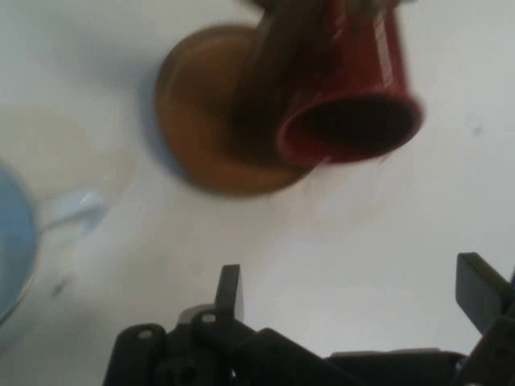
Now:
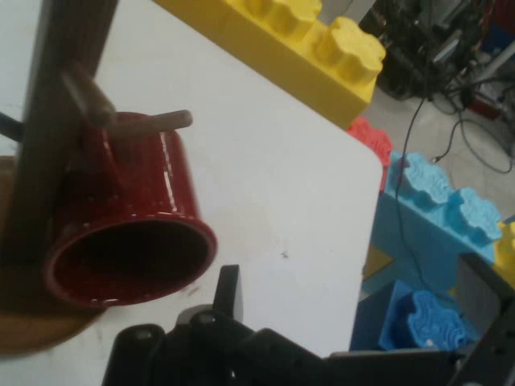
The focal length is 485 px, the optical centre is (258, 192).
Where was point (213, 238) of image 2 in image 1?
[420, 112]
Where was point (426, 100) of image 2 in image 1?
out of view
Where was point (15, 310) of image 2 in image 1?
[244, 162]
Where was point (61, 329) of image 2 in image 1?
[278, 180]
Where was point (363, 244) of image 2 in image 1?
out of view
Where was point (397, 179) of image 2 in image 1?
out of view
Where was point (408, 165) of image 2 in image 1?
out of view
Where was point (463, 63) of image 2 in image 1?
out of view
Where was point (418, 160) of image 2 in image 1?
out of view
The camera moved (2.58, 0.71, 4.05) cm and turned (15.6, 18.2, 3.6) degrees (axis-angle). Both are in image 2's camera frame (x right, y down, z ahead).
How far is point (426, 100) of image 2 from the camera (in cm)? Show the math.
Match in image 1: out of view, so can't triangulate
Depth by eye ≈ 199.8 cm
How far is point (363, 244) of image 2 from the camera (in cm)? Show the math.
Match in image 1: out of view, so can't triangulate
Depth by eye ≈ 52.5 cm
